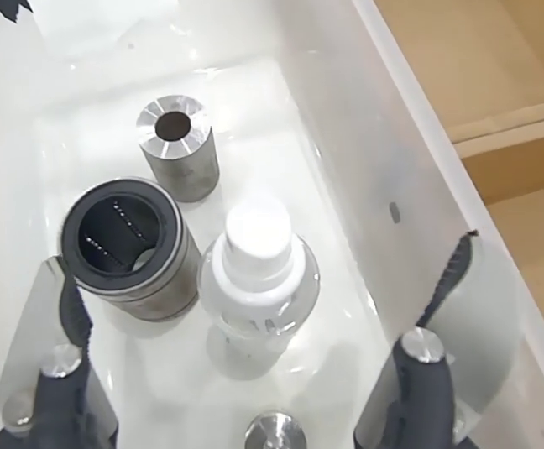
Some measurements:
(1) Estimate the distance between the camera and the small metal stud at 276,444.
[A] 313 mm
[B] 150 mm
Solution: [B] 150 mm
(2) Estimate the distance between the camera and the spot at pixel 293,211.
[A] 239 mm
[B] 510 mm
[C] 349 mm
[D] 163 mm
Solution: [A] 239 mm
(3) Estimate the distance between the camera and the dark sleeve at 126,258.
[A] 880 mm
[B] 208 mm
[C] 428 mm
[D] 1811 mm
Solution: [B] 208 mm
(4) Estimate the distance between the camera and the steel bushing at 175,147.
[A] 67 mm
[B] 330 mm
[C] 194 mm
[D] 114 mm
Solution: [C] 194 mm
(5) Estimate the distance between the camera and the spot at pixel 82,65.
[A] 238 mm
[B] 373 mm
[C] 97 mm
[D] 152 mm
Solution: [A] 238 mm
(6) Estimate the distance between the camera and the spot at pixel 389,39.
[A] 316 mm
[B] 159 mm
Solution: [B] 159 mm
